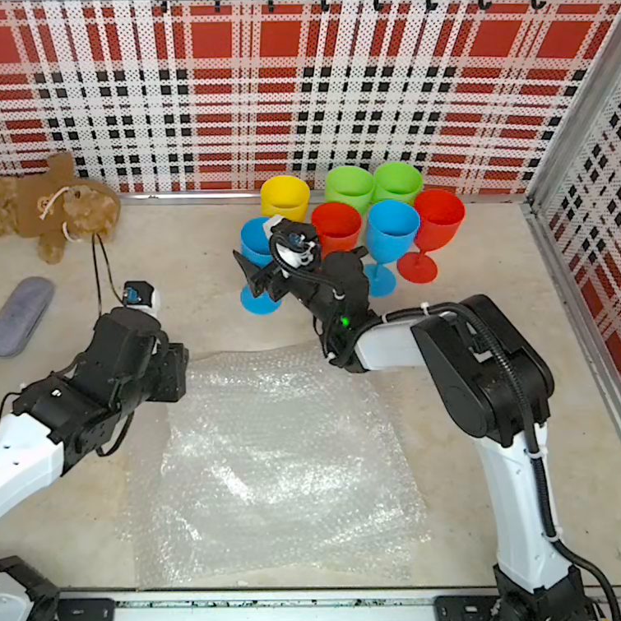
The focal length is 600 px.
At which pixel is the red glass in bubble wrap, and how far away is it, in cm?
(438, 216), 98.9 cm
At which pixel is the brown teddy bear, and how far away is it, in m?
(57, 208), 1.116 m
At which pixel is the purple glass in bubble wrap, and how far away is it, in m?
(23, 307), 1.035 m
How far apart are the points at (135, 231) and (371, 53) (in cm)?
54.9
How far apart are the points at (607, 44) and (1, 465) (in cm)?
109.4
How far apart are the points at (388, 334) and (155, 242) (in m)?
0.58
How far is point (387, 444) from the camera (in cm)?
86.3
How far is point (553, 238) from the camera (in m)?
1.22
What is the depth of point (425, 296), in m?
1.09
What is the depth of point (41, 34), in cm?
99.7
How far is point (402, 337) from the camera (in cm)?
70.0
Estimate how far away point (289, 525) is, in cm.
80.1
